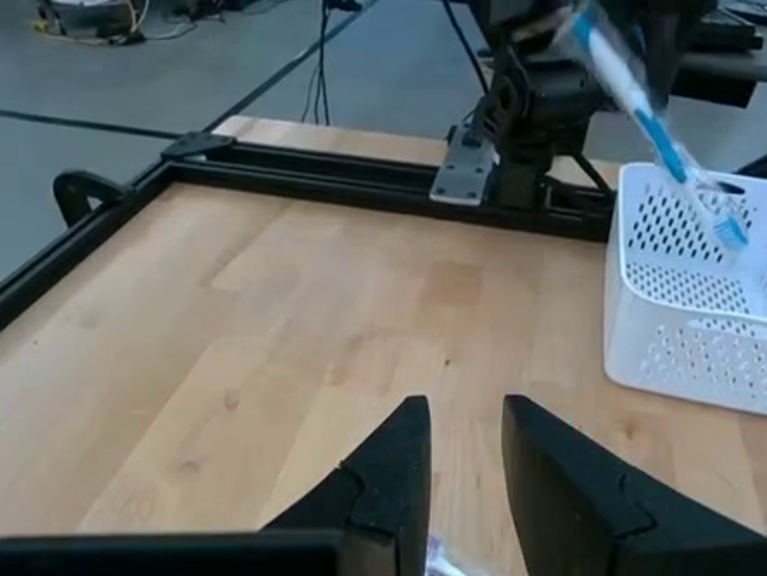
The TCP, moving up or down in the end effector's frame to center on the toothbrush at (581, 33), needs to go 9.8 centimetres up.
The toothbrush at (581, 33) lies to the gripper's right.
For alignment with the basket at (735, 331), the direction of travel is right.
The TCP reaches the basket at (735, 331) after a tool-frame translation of 18.0 centimetres right, 6.4 centimetres down and 20.9 centimetres forward.
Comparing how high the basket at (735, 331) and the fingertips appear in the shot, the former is higher.
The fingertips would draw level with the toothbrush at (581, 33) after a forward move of 24.7 centimetres.
